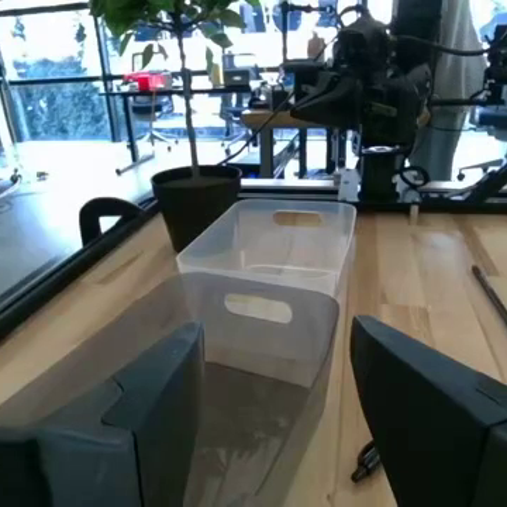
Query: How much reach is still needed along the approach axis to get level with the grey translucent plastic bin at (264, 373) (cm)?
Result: Around 22.4 cm forward.
